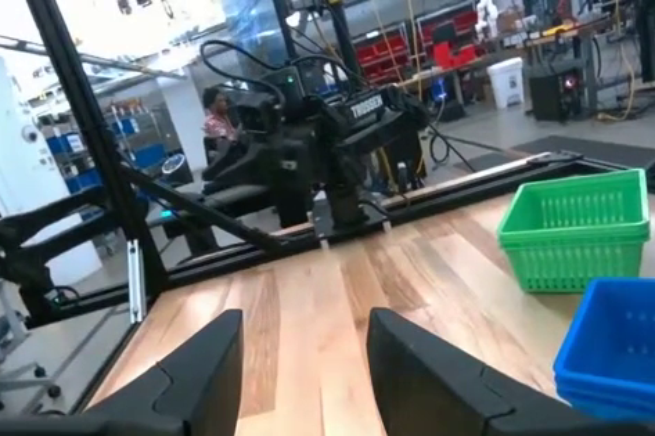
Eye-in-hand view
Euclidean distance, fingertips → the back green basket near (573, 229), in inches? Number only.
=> 15.1
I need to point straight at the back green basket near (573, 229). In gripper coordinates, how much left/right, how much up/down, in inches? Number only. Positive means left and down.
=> (-10.2, 2.5)
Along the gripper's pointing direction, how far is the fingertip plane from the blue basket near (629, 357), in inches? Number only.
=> 6.6
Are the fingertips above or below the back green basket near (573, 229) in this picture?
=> below
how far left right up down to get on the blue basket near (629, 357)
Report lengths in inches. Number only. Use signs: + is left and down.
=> (-9.5, 4.8)
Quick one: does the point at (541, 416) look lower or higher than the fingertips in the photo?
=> lower
